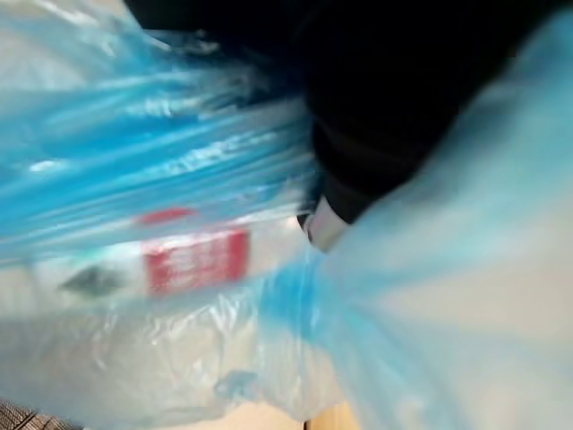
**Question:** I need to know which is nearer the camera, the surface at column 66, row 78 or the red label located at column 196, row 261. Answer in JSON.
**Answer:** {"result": "surface at column 66, row 78"}

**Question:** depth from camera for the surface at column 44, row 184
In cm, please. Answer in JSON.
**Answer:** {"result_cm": 10.0}

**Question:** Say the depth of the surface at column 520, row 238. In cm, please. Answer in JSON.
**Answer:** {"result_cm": 7.0}

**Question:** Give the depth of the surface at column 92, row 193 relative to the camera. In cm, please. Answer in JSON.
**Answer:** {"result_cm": 10.8}

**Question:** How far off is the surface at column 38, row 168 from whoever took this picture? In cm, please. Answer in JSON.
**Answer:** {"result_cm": 9.8}

